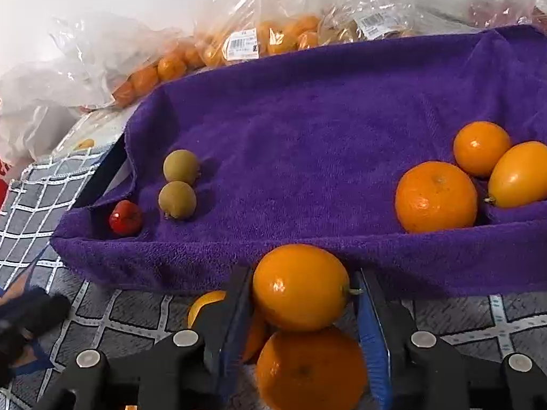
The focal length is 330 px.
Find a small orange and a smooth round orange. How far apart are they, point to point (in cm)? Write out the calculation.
Small orange: pixel (299, 284), depth: about 10.4 cm
Smooth round orange: pixel (311, 376), depth: about 10.0 cm
Difference across the image: about 3.3 cm
Depth difference = 10.4 - 10.0 = 0.4 cm
Total distance = sqrt(difference across the image^2 + depth difference^2) = sqrt(3.3^2 + 0.4^2) = 3.3 cm
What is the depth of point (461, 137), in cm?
16.4
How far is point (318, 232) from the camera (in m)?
0.174
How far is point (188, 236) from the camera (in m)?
0.192
